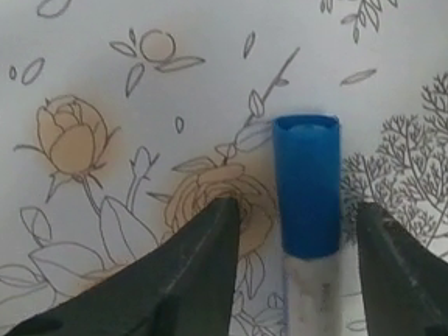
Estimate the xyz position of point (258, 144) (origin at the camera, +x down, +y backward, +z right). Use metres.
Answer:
(-0.006, -0.147, 0.009)

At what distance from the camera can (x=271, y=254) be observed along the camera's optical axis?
0.517 feet

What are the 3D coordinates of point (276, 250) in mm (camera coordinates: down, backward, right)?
(21, -157, 14)

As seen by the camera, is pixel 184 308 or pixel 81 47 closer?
pixel 184 308

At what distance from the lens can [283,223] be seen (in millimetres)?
148

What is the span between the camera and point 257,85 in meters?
0.141

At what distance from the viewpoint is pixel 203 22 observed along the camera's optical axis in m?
0.137

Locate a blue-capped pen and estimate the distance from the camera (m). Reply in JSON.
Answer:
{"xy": [308, 189], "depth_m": 0.140}

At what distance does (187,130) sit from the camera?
0.478 ft

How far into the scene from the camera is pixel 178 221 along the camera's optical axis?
0.508 feet

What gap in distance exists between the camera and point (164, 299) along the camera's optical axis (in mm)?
88

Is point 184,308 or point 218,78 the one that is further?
point 218,78

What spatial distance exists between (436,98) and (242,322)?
7.8cm

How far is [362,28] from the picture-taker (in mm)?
136

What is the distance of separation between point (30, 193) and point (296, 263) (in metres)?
0.066

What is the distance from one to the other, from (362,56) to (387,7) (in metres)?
0.013

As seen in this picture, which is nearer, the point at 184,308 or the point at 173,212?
the point at 184,308

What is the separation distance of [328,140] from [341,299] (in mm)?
49
